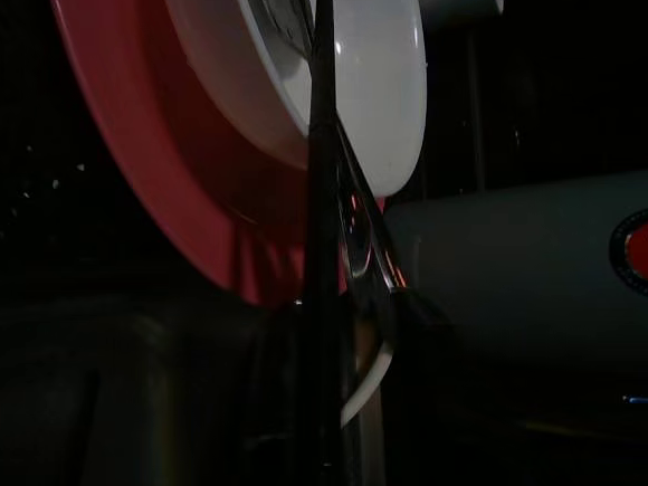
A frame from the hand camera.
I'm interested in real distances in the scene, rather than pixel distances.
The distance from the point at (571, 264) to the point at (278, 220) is 15.1 centimetres.
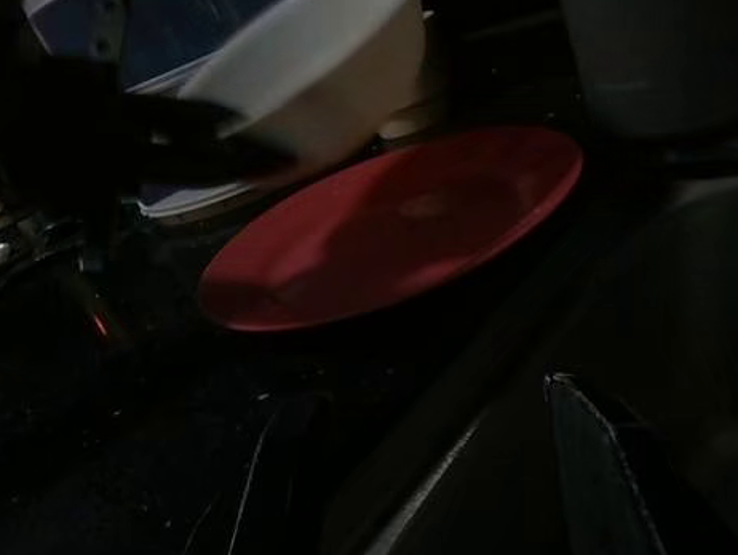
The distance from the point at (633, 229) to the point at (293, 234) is 20.6 centimetres.
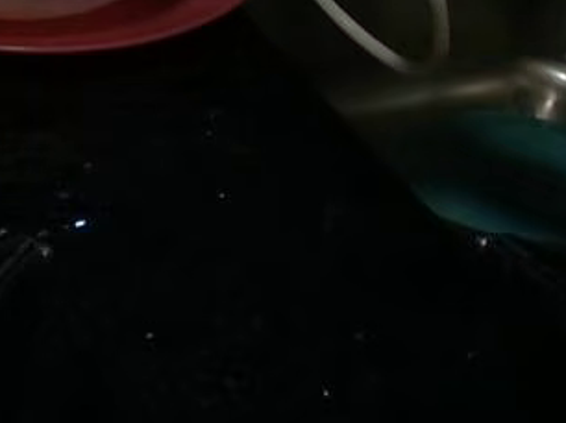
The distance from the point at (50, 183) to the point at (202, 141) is 5.9 centimetres.
